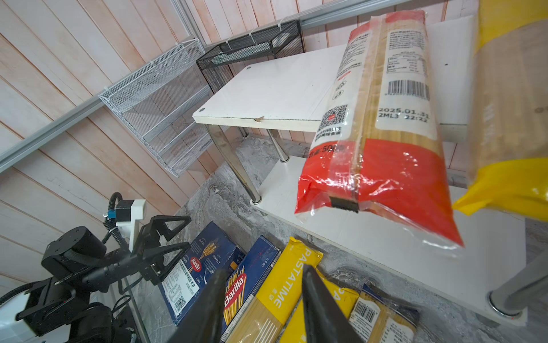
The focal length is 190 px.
Prompt: Measured against the narrow blue box at column 214, row 253, does the outer yellow bag at column 345, row 295 sit left or right in the frame?
a. right
b. left
Response: a.

Prompt: Does a forward move of 10 inches take the gripper's fingertips past the outer yellow bag at column 345, row 295?
a. No
b. Yes
Response: b.

